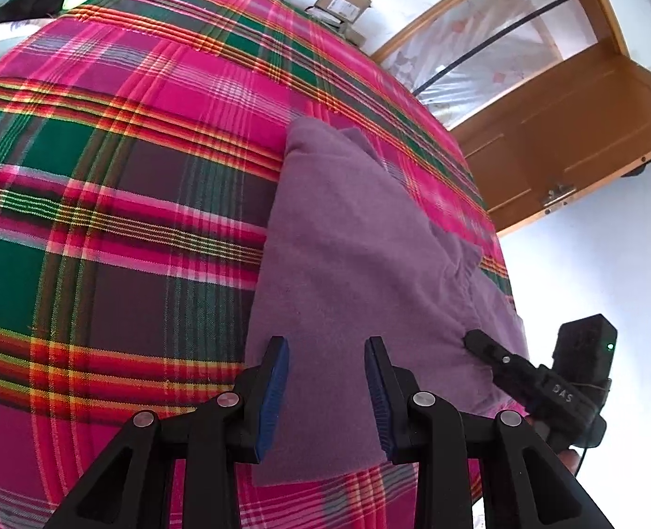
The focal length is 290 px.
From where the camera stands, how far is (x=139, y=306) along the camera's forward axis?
10.4 centimetres

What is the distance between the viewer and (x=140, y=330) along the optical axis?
0.100m

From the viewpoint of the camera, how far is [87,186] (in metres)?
0.101

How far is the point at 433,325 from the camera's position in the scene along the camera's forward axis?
0.186 m

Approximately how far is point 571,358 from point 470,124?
74.20 inches

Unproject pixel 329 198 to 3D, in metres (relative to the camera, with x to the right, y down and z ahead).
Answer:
(0.002, -0.036, 0.155)

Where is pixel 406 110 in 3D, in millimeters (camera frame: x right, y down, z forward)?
(151, -290, 473)

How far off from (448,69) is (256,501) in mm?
1994

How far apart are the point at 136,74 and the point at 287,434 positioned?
0.236 meters

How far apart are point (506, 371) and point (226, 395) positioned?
207 mm

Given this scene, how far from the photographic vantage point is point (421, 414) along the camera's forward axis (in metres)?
0.070

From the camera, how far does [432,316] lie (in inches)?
7.27

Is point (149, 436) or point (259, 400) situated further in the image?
point (259, 400)

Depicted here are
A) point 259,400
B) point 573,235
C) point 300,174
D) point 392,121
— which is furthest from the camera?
point 573,235

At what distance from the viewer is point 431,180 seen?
375mm

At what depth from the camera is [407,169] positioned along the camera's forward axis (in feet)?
1.087

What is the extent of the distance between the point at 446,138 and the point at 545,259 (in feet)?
3.201

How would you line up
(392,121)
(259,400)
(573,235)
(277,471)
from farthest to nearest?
1. (573,235)
2. (392,121)
3. (277,471)
4. (259,400)

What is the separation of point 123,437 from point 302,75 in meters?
0.333

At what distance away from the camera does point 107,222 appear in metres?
0.104

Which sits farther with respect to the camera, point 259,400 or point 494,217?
point 494,217

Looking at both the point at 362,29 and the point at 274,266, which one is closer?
the point at 274,266

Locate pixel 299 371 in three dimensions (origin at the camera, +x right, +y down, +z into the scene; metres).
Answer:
(-0.012, 0.048, 0.123)
